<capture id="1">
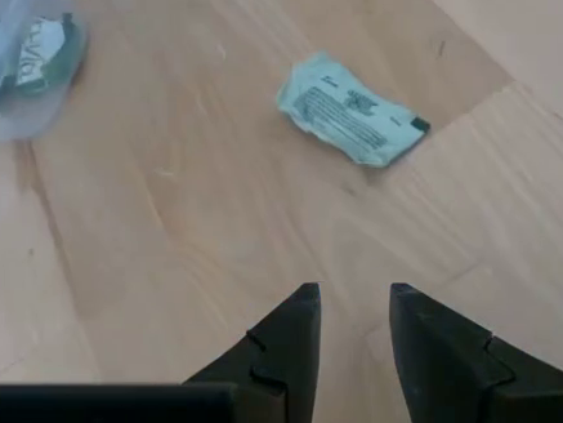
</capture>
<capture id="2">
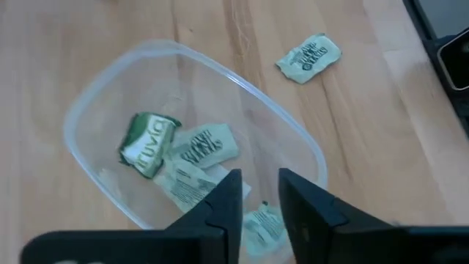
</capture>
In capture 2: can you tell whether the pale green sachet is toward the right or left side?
right

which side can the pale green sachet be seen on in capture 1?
right

